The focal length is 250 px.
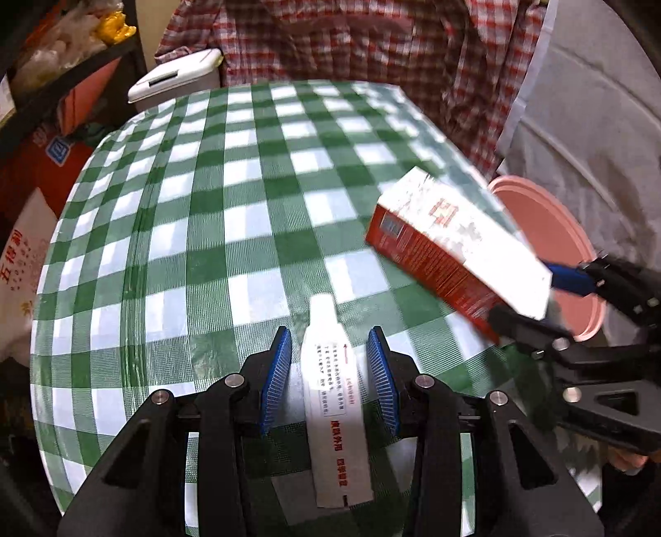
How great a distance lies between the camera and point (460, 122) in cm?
44.7

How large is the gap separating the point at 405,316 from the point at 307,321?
56 mm

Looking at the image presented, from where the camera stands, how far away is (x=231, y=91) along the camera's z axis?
0.278 m

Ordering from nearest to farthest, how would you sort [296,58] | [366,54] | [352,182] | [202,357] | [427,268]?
[202,357] → [427,268] → [352,182] → [366,54] → [296,58]

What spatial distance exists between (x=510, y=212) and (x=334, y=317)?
0.367 meters

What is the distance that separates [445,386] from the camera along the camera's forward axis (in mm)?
74

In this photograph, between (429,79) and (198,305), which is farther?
(429,79)

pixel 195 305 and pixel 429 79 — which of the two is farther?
pixel 429 79

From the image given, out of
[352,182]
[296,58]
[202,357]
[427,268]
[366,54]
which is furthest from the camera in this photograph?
[296,58]

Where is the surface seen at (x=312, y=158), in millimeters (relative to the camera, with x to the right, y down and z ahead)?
(-16, -96, 207)

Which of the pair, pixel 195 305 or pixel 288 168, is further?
pixel 288 168

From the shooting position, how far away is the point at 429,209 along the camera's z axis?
13.4 cm

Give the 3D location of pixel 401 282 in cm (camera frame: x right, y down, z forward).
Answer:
(4.4, 0.8, 15.3)

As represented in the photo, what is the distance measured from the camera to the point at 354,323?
138mm

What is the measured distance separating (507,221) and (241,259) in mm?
221

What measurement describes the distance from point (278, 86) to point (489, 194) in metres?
0.315

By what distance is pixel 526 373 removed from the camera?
12.3cm

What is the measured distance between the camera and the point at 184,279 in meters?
0.141

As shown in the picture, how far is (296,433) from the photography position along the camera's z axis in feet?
0.345

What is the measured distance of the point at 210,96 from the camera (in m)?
0.268

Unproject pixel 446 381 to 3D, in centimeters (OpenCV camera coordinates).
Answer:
(6.5, 6.3, 12.3)

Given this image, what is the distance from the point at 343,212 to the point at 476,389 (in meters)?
0.147

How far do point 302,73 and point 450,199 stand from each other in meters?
0.642
